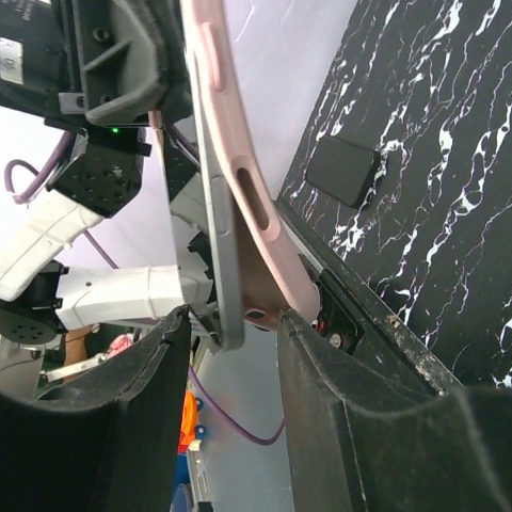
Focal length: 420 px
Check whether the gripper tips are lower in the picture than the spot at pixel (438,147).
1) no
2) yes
2
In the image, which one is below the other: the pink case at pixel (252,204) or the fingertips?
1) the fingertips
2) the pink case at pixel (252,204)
1
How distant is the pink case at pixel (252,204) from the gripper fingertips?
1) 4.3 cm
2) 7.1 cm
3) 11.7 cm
1
